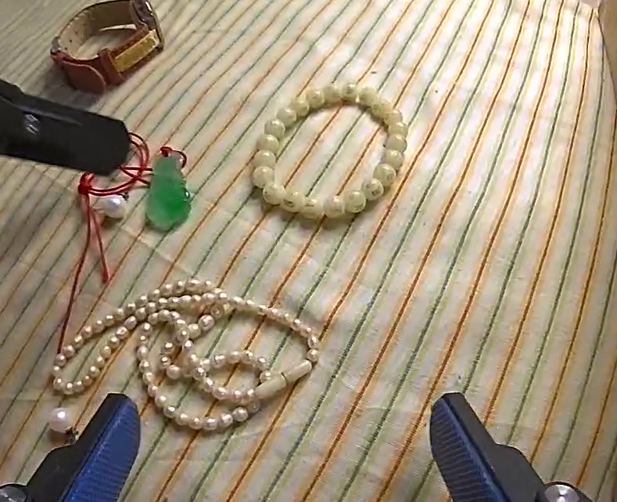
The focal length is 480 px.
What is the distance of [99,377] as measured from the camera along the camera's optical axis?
0.144 m

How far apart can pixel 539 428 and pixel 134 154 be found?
0.586 ft

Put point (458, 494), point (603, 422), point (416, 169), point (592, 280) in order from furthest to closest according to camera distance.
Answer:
point (416, 169) > point (592, 280) > point (603, 422) > point (458, 494)

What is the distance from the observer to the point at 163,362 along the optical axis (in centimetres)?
14.4

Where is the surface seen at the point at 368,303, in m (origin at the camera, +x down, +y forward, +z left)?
(0.016, 0.149, -0.019)

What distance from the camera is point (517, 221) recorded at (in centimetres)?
15.8

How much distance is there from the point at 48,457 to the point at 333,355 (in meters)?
0.087

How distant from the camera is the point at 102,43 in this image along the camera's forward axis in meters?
0.229

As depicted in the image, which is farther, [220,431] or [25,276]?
[25,276]

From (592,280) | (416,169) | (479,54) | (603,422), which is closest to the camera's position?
(603,422)

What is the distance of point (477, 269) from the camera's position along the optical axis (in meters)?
0.151

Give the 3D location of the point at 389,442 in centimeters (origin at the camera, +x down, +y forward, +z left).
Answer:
(5.5, 12.9, -2.4)

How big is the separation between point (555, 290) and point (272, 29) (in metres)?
0.172

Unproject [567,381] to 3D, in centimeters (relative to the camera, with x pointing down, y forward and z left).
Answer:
(3.9, 13.1, -8.2)

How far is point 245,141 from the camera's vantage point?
18.4 cm

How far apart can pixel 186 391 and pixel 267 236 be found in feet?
0.190

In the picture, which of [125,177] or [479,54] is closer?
[125,177]

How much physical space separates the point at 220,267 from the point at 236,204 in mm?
25

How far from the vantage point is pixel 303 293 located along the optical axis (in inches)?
6.00

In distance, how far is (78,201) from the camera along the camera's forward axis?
0.177 metres

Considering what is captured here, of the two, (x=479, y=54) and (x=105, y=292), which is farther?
(x=479, y=54)

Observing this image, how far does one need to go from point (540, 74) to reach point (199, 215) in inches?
6.44

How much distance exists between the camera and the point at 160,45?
21.9 cm
